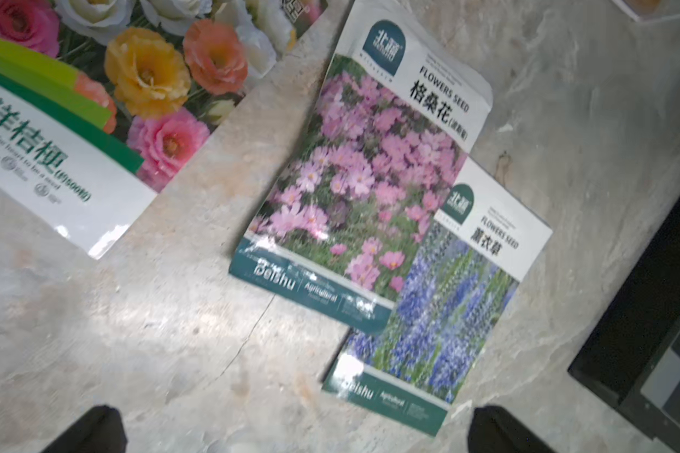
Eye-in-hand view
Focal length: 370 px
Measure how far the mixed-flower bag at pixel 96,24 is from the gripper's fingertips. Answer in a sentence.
The straight-line distance between the gripper tips and the mixed-flower bag at pixel 96,24 is 17 centimetres.
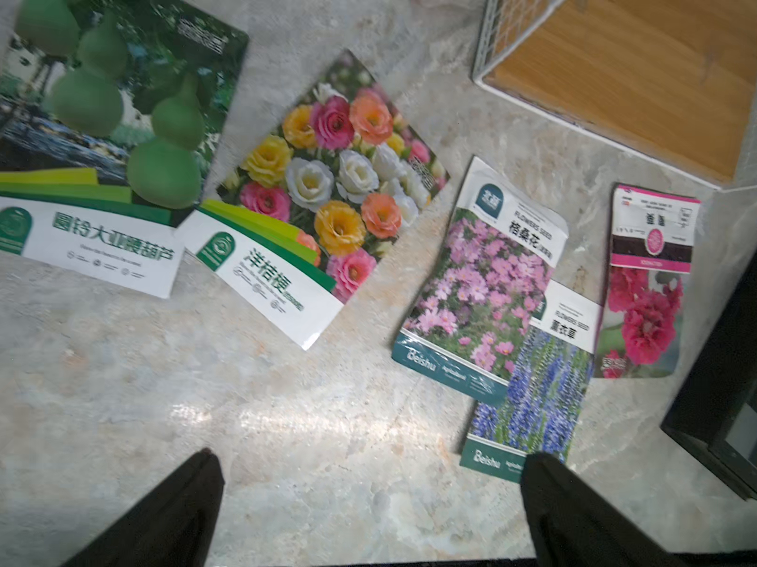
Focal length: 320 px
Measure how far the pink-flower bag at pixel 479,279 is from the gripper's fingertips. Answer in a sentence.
The straight-line distance between the gripper tips and the pink-flower bag at pixel 479,279 is 20 centimetres.
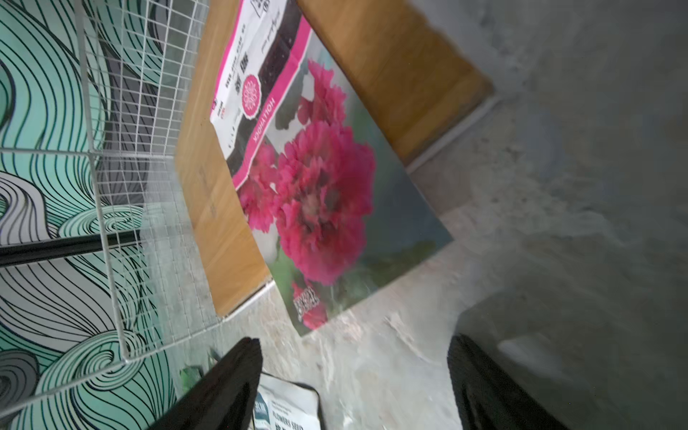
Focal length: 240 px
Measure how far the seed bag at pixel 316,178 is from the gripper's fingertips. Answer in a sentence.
The straight-line distance between the gripper tips and the seed bag at pixel 316,178 is 7 centimetres.
